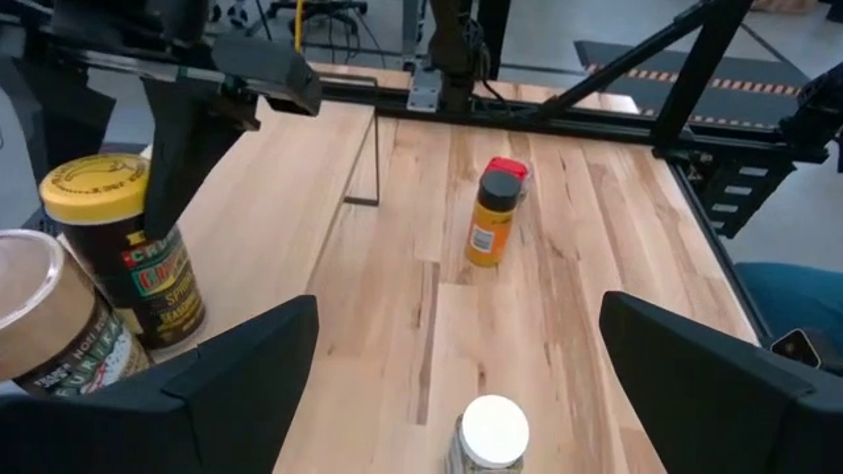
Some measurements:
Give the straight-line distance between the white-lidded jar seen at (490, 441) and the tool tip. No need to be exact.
202 mm

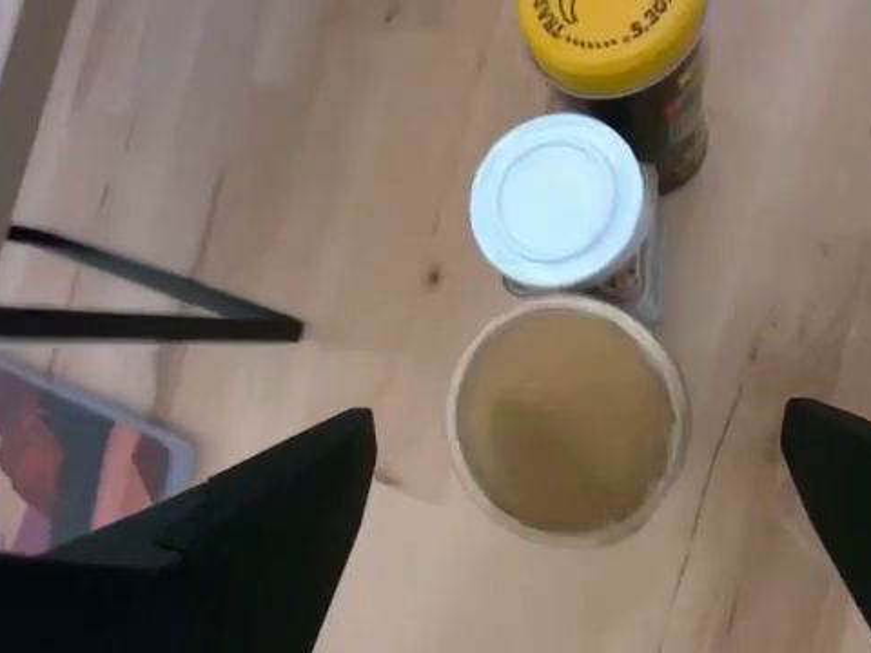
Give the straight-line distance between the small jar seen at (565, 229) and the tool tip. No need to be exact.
57 mm

